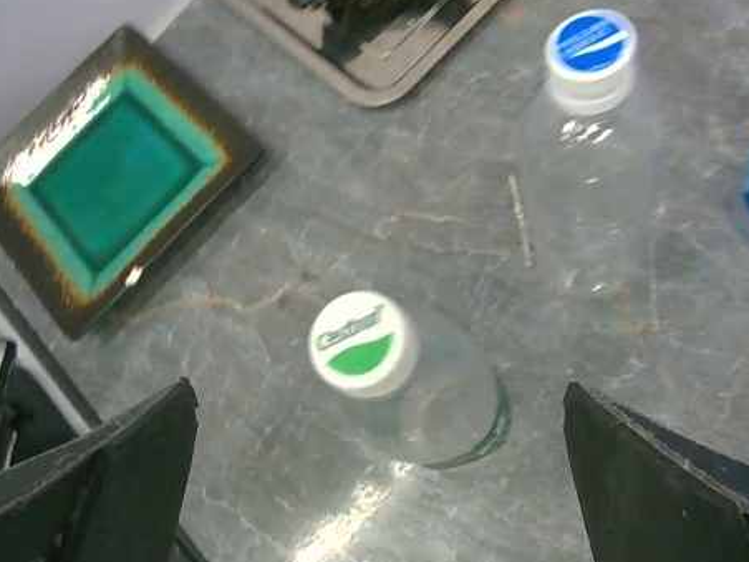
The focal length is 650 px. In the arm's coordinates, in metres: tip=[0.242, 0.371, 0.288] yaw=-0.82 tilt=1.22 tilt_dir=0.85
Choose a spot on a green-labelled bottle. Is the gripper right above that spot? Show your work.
Green-labelled bottle: pixel (400, 380)
Where the gripper would land: (502, 486)
Error right in the picture ≈ -0.008 m
Error up in the picture ≈ 0.017 m
Picture right, in the arm's axes = (cos(yaw), sin(yaw)) = (cos(-0.82), sin(-0.82)) = (0.682, -0.731)
Picture up, in the arm's axes = (-sin(yaw), cos(yaw)) = (0.731, 0.682)
Move = error right × picture right + error up × picture up = -0.008 × (0.682, -0.731) + 0.017 × (0.731, 0.682) = (0.007, 0.017) m
New position = tip + move = (0.242, 0.371) + (0.007, 0.017) = (0.249, 0.388) m
Length of the move = √(0.007² + 0.017²) = 0.018 m
Lined up (within 0.02 m)? 0.018 < 0.02, so yes
